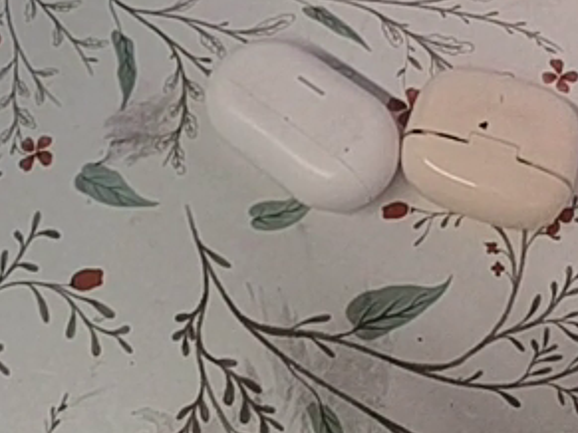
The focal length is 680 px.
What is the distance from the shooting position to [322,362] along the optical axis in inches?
7.70

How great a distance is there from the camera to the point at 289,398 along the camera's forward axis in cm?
19.3

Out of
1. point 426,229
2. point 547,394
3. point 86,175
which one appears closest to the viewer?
point 547,394

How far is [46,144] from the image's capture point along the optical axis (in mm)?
233

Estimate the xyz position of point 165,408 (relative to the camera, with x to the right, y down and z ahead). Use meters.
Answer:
(-0.035, 0.058, 0.196)

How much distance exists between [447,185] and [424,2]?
0.263 feet

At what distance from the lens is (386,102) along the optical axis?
22.2 cm

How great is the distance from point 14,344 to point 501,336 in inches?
5.99

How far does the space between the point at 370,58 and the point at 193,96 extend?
6.3 cm

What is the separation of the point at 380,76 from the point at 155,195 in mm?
85

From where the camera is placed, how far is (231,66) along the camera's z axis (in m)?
0.209

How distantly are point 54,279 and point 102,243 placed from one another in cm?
2.0

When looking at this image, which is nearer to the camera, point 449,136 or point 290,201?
point 449,136

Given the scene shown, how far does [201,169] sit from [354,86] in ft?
0.189

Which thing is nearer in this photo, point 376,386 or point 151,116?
point 376,386

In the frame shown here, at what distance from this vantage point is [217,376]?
0.648ft

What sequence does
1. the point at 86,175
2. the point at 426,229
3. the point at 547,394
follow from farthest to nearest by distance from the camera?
the point at 86,175, the point at 426,229, the point at 547,394

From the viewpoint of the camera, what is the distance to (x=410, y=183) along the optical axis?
0.653ft

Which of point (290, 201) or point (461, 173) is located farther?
point (290, 201)

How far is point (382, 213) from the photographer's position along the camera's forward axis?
0.209m

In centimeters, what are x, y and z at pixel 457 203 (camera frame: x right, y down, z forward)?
(4.9, -0.3, 19.2)

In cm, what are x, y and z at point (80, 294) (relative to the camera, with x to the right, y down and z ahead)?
(-6.7, 2.6, 21.1)

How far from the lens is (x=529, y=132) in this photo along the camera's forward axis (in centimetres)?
18.7
